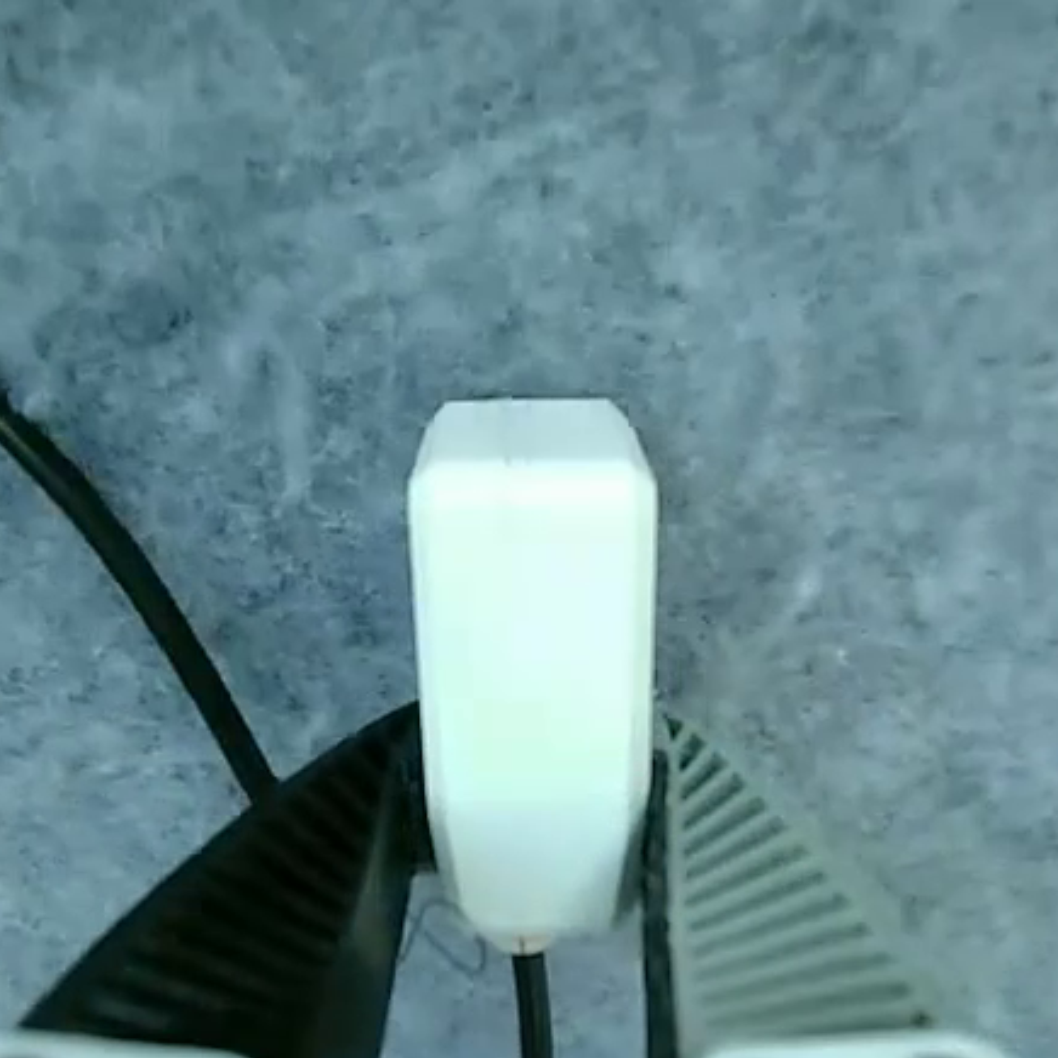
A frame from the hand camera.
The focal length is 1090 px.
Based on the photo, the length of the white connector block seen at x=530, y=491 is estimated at 5.8 cm.
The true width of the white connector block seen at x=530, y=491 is 2.2 cm.
